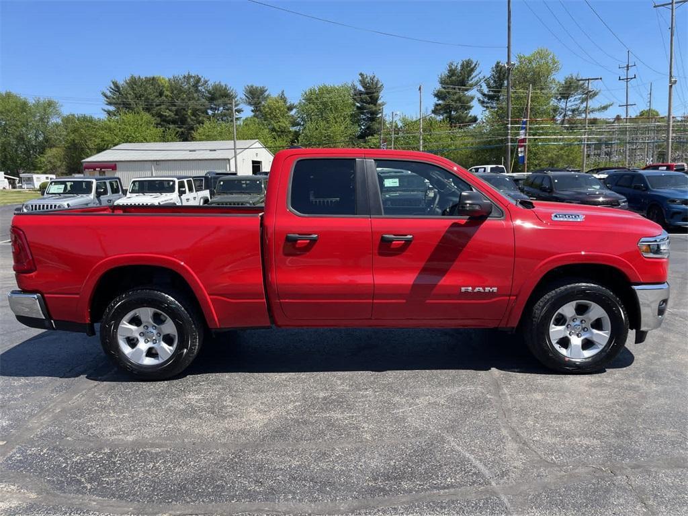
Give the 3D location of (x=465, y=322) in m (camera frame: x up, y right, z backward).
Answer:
(-0.56, 1.06, -4.50)

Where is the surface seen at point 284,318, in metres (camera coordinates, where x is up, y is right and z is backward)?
(-0.53, -0.52, -4.49)

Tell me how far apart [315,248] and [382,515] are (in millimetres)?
2156

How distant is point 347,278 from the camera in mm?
4316

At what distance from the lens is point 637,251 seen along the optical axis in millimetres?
4367

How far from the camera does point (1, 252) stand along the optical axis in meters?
12.6

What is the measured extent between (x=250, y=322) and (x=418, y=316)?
145 centimetres

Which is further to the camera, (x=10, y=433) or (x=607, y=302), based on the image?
(x=607, y=302)

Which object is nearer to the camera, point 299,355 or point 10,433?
point 10,433

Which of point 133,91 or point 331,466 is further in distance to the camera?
point 133,91

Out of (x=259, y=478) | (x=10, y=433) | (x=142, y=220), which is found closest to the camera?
(x=259, y=478)

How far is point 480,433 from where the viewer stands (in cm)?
356

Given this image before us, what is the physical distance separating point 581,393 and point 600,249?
1195 millimetres

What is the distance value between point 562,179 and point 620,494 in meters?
14.4

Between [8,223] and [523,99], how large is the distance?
2254 inches

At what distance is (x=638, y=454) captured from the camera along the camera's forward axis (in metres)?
3.29

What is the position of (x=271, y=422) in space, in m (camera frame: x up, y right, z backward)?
(-1.20, -0.53, -3.77)

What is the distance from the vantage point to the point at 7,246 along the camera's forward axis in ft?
45.7

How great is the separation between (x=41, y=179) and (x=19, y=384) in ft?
225

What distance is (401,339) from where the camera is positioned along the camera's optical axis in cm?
561

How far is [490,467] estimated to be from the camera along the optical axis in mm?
3150

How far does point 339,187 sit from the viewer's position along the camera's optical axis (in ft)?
14.5

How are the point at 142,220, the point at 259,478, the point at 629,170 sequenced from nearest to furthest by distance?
the point at 259,478
the point at 142,220
the point at 629,170
